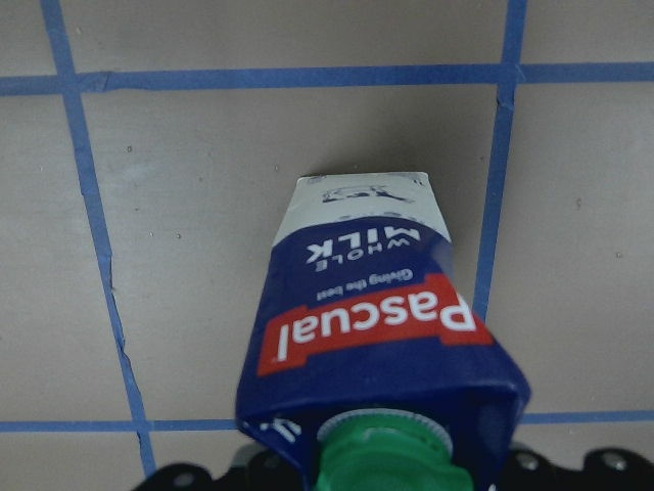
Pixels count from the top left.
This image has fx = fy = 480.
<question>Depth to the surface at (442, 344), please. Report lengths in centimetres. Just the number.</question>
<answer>11.5</answer>
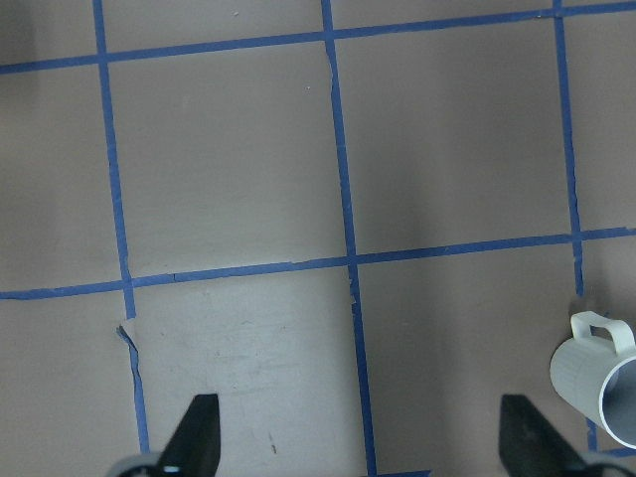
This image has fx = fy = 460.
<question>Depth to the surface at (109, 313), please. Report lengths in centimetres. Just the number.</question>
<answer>49.0</answer>
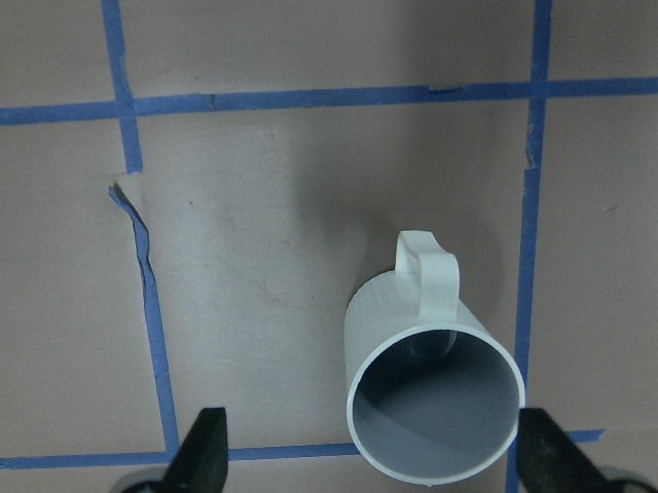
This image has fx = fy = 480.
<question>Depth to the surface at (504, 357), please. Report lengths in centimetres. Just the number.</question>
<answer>21.4</answer>
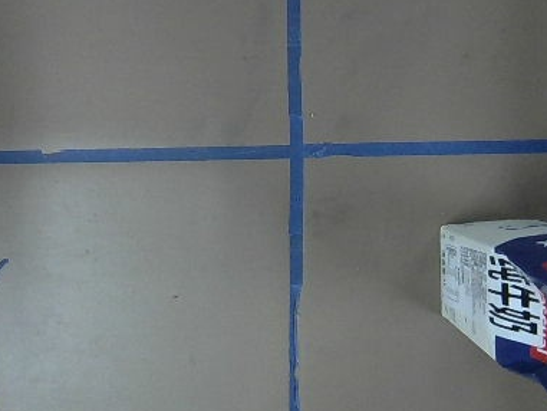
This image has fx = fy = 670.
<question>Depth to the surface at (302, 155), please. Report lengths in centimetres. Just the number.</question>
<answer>50.1</answer>
